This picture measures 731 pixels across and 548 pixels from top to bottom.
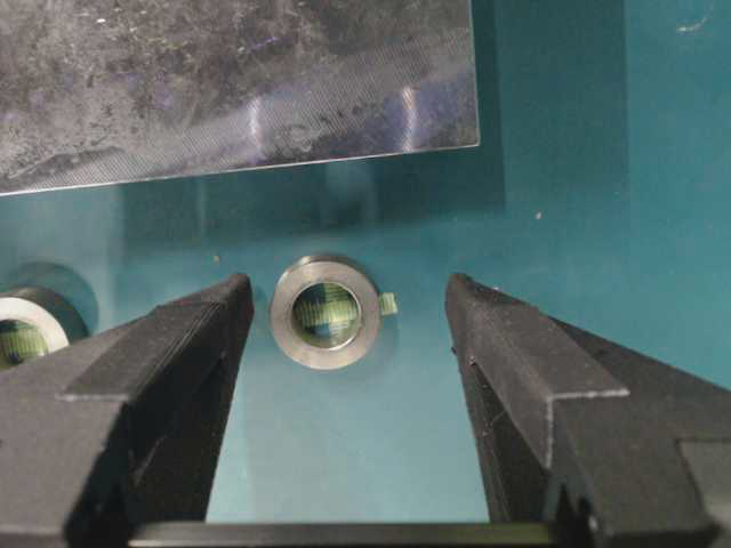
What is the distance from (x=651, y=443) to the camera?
81 millimetres

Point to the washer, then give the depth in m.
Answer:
(326, 312), 0.172 m

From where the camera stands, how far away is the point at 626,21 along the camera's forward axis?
0.530ft

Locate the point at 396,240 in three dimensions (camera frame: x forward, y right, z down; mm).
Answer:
(169, 8, -10)

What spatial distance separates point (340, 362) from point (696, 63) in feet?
0.34

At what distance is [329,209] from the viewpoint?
167 millimetres

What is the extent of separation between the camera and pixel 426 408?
178 mm

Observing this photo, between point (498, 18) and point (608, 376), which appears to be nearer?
point (608, 376)

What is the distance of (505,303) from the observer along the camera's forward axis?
13.2 centimetres

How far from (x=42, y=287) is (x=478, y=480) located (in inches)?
4.43

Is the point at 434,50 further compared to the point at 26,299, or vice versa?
the point at 26,299

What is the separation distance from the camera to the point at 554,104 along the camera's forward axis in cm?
16.4

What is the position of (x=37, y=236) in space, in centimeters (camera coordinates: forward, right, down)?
(16.5, -7.2, -1.1)

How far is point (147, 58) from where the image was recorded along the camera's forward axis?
0.443ft

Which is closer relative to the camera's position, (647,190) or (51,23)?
(51,23)

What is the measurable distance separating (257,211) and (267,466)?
0.06 meters

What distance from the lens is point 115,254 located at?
0.547 ft

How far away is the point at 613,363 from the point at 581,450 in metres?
0.02
